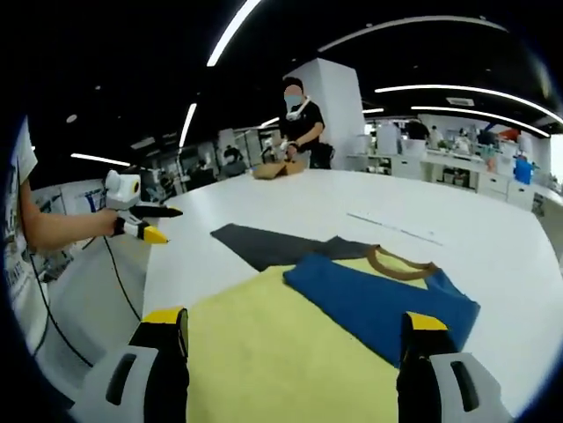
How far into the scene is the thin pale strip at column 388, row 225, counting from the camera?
16.4 in
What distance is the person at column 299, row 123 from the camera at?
57.0 in
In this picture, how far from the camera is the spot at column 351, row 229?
16.9 in
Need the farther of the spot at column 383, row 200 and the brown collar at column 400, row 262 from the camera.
The spot at column 383, row 200
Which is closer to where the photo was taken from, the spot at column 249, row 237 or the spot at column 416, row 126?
The spot at column 249, row 237
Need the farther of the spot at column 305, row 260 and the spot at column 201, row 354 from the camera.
The spot at column 305, row 260
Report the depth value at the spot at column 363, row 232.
16.1 in
